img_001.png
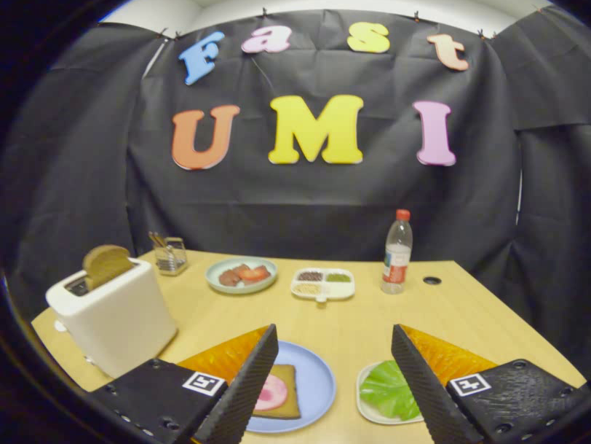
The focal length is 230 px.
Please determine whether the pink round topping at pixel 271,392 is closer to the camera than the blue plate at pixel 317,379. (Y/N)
Y.
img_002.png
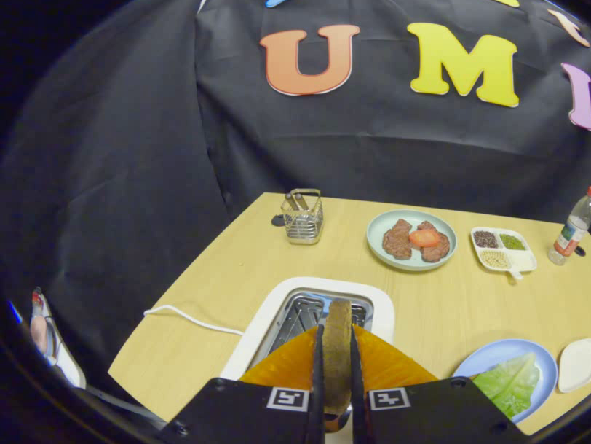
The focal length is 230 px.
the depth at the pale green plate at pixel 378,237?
Approx. 0.489 meters.
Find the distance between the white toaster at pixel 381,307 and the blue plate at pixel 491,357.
Approx. 0.241 meters.
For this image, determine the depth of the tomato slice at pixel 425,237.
Approx. 0.443 meters.
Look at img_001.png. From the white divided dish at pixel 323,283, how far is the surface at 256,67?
Approx. 1.041 meters.
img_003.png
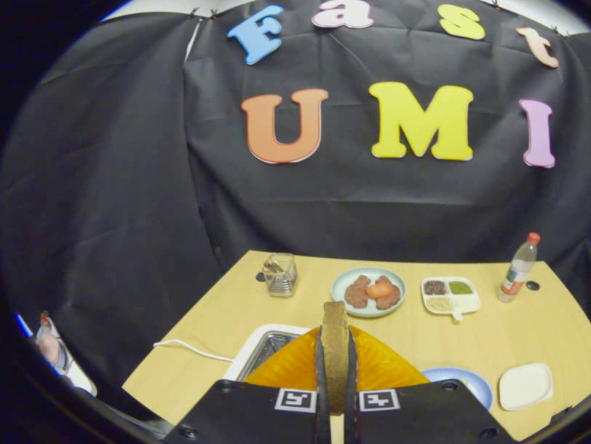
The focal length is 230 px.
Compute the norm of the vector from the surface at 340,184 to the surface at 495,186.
Approx. 0.578 meters.
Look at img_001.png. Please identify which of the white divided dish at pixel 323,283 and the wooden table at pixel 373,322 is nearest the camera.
The wooden table.
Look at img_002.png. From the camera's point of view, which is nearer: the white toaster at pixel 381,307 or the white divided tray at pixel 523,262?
The white toaster.
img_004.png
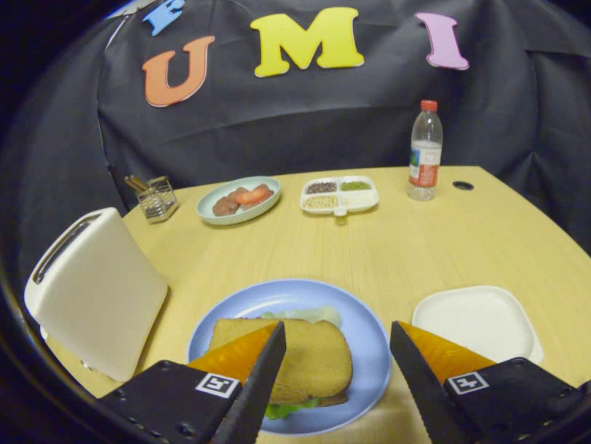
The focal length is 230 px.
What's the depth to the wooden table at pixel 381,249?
Approx. 0.335 meters.
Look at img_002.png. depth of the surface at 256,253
Approx. 0.516 meters.
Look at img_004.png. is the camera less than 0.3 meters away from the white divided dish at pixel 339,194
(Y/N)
N.
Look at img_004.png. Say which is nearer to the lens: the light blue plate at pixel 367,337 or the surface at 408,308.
The light blue plate at pixel 367,337.
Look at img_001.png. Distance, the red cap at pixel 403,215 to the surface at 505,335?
Approx. 0.386 meters.
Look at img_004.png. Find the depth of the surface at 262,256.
Approx. 0.372 meters.
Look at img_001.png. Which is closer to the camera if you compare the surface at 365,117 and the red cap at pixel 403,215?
The red cap at pixel 403,215.
